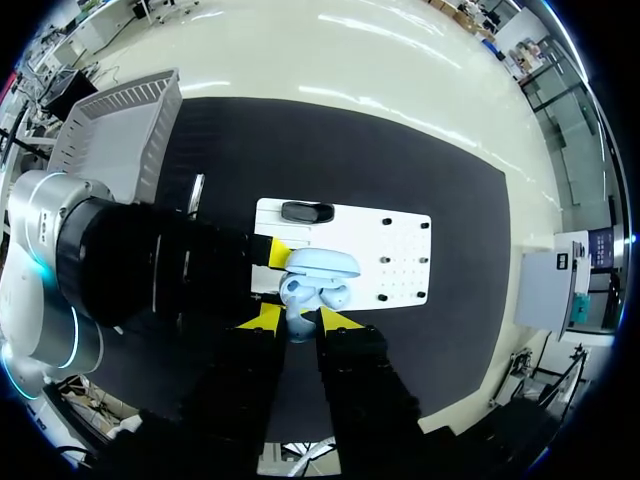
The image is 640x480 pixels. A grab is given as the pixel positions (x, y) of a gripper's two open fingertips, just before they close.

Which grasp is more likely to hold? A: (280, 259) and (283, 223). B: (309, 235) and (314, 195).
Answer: B

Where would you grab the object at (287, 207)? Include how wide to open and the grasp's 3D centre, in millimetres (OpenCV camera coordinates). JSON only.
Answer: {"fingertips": [[304, 231], [306, 198]], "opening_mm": 47, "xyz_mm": [-4, -26, 295]}

